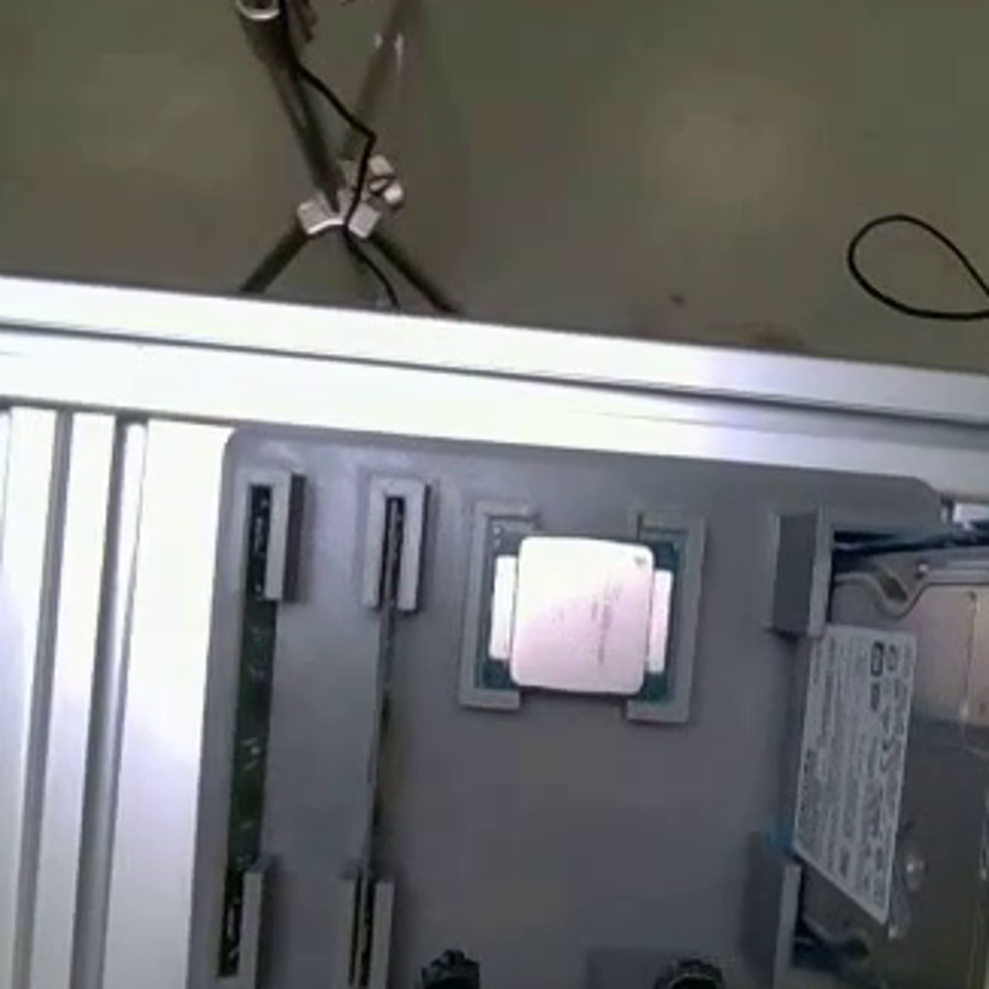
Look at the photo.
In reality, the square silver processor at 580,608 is 1.9 inches wide.
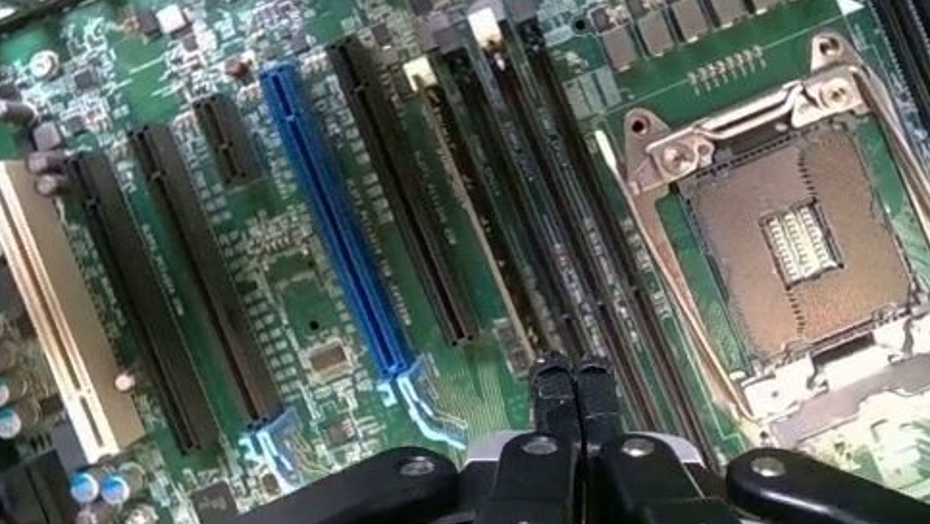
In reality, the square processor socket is 1.9 inches wide.
